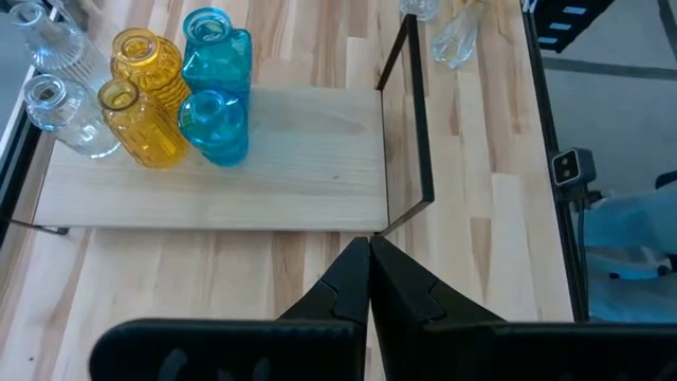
<question>What is the maximum extent of the yellow vase seen at (142, 125)? I need it in cm.</question>
<answer>It's 11.3 cm long.</answer>
<question>How broad is the yellow vase seen at (142, 125)? I need it in cm.</question>
<answer>Somewhere near 5.5 cm.</answer>
